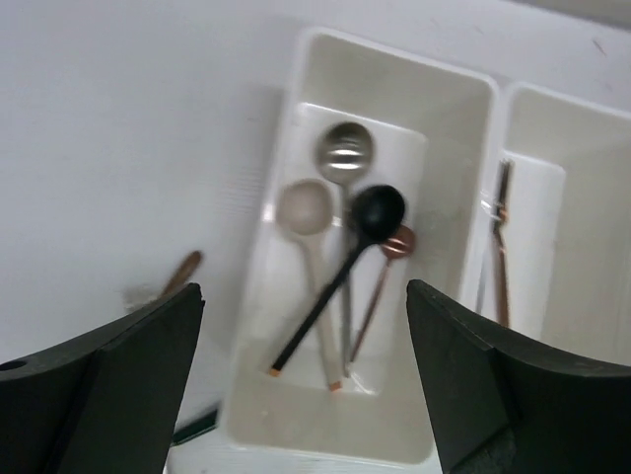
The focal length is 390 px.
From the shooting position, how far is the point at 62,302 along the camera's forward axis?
0.985ft

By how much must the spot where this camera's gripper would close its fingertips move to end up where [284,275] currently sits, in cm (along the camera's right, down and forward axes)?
(-2.2, 1.0, 17.5)

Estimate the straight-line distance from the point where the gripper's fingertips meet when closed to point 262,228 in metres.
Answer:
0.095

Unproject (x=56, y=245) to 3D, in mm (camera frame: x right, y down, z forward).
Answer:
(-203, 4, 300)

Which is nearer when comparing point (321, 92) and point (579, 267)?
point (321, 92)

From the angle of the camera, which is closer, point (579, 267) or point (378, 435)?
point (378, 435)

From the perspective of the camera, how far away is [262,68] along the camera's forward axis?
331 mm

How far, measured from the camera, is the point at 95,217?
30.6 centimetres

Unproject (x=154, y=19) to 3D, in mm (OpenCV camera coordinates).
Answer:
(-134, -182, 318)

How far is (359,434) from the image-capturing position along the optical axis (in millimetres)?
272

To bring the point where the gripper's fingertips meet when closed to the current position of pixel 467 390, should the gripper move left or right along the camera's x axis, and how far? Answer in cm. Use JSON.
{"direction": "right", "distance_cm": 4.0}

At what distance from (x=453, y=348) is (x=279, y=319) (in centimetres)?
23.8

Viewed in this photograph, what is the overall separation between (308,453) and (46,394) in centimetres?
20.6

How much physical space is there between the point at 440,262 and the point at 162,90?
0.260 meters

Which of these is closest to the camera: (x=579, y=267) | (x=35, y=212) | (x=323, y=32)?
(x=323, y=32)

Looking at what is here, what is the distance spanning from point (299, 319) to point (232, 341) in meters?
0.058

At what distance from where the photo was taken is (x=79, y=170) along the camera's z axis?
0.305 meters

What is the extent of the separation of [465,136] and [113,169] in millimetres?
274

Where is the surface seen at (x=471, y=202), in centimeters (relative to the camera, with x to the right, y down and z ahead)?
(10.3, -2.5, 26.0)

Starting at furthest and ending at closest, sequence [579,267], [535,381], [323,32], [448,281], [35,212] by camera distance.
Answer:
[579,267] → [35,212] → [448,281] → [323,32] → [535,381]

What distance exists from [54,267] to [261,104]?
0.210 m

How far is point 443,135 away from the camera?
322 mm

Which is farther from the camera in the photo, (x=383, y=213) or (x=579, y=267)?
(x=579, y=267)

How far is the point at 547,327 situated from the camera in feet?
1.169

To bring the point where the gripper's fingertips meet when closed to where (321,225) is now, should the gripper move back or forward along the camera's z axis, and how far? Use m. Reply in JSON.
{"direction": "forward", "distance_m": 0.157}

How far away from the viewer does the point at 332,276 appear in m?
0.328

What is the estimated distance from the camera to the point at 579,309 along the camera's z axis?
0.331m
